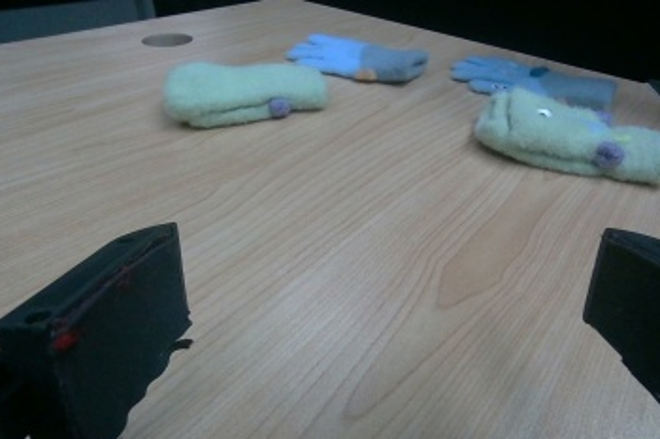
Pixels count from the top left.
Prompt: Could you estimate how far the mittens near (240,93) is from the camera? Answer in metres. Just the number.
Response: 0.273

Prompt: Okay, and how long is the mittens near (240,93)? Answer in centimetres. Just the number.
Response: 10.8

